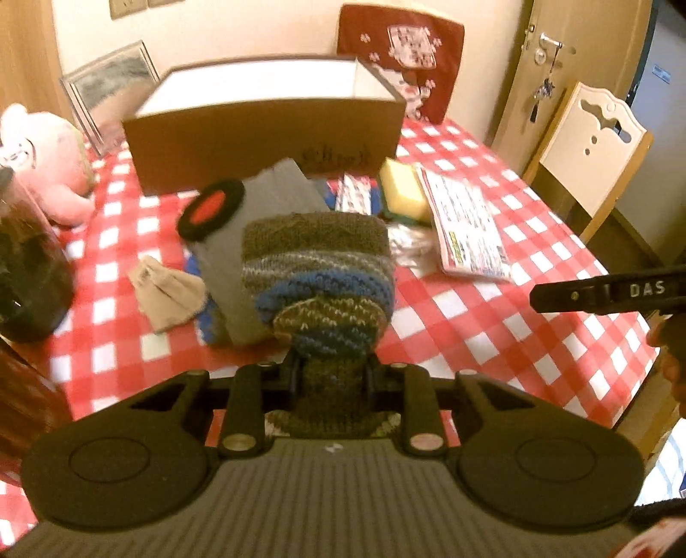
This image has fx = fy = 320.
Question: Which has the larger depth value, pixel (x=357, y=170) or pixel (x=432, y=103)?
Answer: pixel (x=432, y=103)

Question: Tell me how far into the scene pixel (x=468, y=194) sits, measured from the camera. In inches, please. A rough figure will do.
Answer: 14

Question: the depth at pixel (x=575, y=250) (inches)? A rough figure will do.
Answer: 15

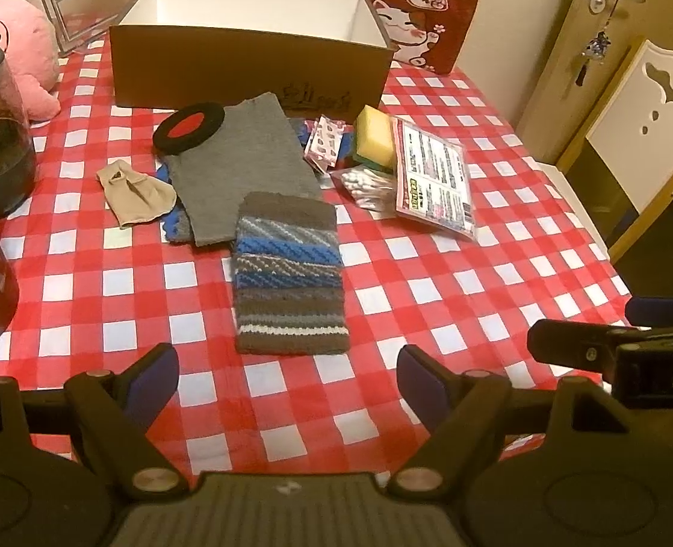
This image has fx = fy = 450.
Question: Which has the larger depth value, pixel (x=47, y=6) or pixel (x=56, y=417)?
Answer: pixel (x=47, y=6)

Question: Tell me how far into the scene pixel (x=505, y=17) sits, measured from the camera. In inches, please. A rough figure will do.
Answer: 39

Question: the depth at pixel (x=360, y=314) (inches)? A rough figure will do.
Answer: 16

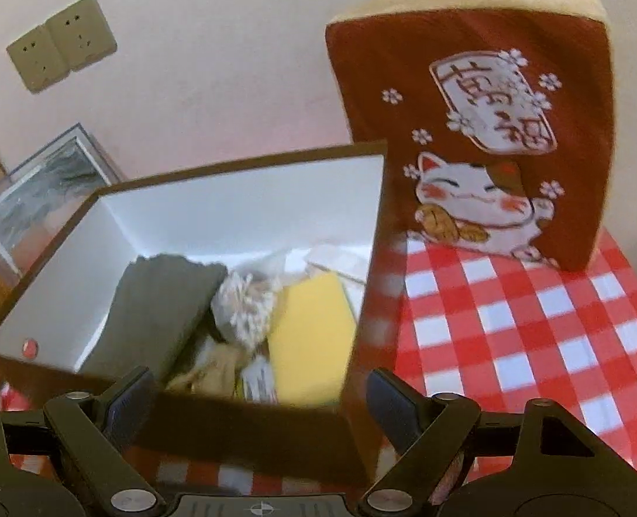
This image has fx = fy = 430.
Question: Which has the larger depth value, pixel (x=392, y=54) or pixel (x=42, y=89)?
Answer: pixel (x=42, y=89)

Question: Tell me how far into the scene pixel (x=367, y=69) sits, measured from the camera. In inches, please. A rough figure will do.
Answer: 13

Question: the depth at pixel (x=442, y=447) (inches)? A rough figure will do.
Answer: 3

